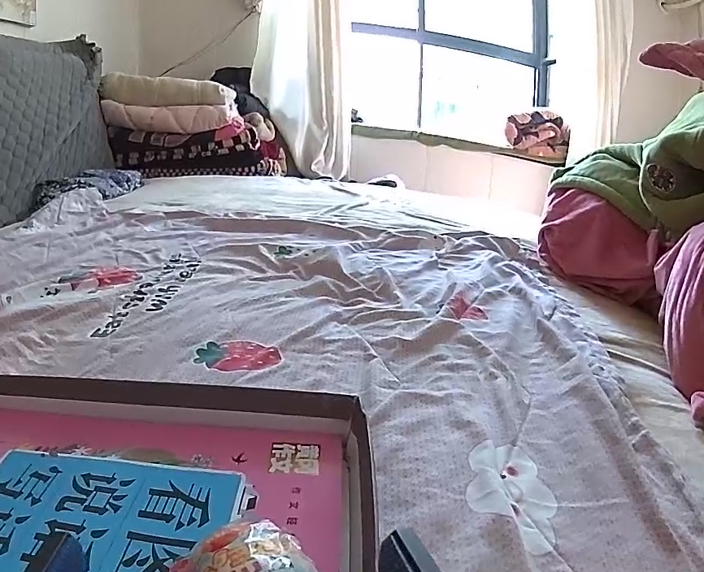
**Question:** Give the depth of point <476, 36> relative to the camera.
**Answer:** 319.5 centimetres.

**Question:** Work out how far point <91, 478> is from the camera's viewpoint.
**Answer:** 24.9 centimetres.

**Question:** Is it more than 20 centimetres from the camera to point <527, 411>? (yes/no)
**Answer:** Yes.

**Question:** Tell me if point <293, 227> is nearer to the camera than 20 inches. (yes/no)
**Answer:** No.

